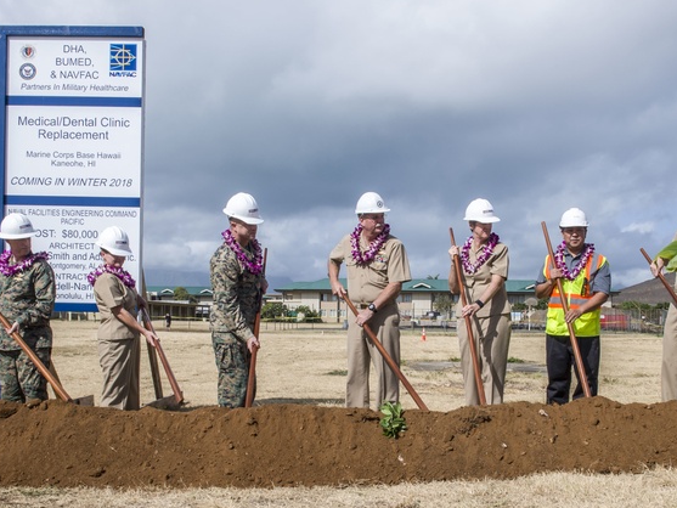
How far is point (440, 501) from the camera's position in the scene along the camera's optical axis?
504cm

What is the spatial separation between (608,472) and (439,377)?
8580 millimetres

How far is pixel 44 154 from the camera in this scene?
8.72m

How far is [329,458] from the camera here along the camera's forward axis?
5818mm

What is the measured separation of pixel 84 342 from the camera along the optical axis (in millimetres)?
27700

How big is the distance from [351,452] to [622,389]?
7.70 meters

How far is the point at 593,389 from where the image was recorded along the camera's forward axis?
7.58 meters

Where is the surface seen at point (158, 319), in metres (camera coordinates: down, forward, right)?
(4.72, 63.83, -13.07)

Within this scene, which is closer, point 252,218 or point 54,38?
point 252,218

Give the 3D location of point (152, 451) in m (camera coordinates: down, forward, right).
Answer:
(1.30, 5.78, -1.22)

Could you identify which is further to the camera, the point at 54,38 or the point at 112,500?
the point at 54,38

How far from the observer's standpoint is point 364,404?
7.33 meters

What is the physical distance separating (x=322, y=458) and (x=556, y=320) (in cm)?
281

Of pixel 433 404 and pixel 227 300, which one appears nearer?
pixel 227 300

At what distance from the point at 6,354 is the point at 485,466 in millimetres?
3886

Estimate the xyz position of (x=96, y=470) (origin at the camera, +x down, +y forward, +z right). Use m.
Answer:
(1.39, 5.66, -1.55)

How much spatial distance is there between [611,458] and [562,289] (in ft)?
6.25

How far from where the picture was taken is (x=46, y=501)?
515 cm

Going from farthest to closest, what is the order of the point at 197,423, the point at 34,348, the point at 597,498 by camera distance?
the point at 34,348 → the point at 197,423 → the point at 597,498

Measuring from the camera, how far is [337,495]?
5.34m

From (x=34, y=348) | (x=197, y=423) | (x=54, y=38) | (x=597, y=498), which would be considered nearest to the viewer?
(x=597, y=498)

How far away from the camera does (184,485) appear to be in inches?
219

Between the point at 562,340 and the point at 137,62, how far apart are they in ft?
15.9
